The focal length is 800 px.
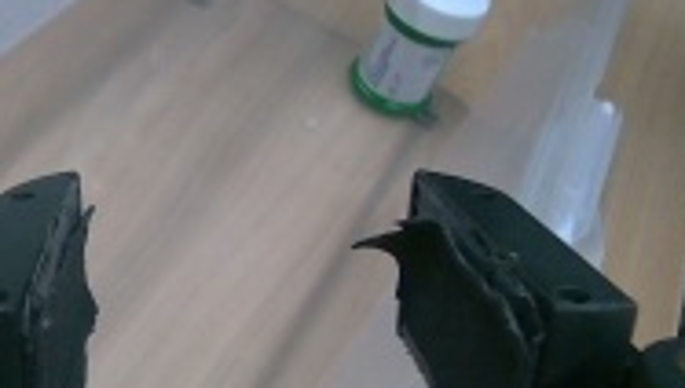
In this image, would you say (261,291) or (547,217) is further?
(261,291)

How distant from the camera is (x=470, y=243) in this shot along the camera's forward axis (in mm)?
100

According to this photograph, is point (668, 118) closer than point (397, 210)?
No

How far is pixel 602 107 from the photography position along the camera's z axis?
0.234m

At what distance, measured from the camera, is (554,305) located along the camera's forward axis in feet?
0.274

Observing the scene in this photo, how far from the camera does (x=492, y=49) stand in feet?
1.442

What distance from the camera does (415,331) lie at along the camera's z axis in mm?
116

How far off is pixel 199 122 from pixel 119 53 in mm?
50

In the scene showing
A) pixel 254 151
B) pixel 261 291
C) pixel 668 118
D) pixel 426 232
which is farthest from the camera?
pixel 668 118

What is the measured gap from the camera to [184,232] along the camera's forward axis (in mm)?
282

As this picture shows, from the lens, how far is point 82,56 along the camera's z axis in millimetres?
326

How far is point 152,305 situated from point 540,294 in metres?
0.191

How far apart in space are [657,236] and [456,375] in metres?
0.304

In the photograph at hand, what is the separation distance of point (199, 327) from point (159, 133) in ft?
0.297

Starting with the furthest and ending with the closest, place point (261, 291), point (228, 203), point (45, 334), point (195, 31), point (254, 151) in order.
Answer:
point (195, 31)
point (254, 151)
point (228, 203)
point (261, 291)
point (45, 334)

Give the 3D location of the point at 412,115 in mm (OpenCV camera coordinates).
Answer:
(29, -35, 373)

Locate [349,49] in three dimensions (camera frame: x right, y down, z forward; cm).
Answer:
(0.2, -6.9, 39.4)

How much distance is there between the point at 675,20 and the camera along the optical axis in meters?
0.527

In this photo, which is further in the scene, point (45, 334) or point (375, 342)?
point (375, 342)

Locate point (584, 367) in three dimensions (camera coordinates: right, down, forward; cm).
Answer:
(2.4, 1.8, 8.5)

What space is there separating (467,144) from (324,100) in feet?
0.222

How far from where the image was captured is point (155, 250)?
272mm

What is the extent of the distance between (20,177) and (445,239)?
0.688 feet
